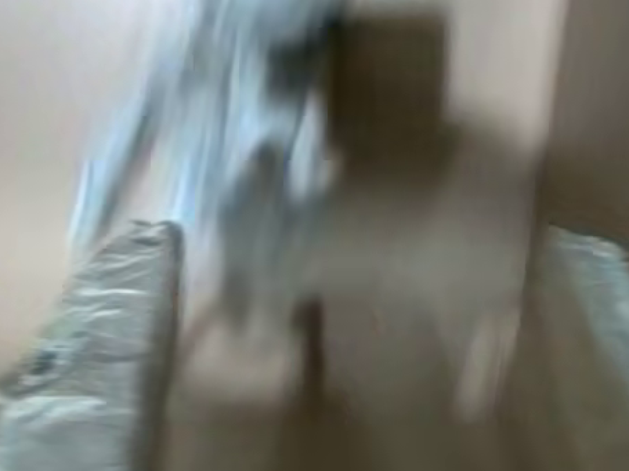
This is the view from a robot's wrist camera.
How far does the point at (259, 2) sit from the point at (416, 223)? (in m) Tell me briefly.
=> I'd say 0.105 m.
What's the camera's distance to the point at (295, 178)? (in m) Tell me briefly.
=> Looks like 0.347 m.
Estimate the distance that separates the point at (396, 137) and the point at (122, 58). (in m) Tell me briefly.
=> approx 0.108 m
From the camera's point of view, is the point at (557, 118) more than 0.5 m away?
=> nope
Distance of the point at (358, 6) from the lens? (in m) Tell me briefly.
=> Roughly 0.332 m.
How far away from the viewer does the point at (259, 2) sit? (in m) Tell me briefly.
=> Depth: 0.328 m.
What depth does the camera see the point at (122, 58) at? (in m) Tell me briefly.
=> 0.334 m.
How much is the distance from the point at (557, 118) to the point at (358, 6)? (in m) Tell me briefly.
=> Roughly 0.083 m.
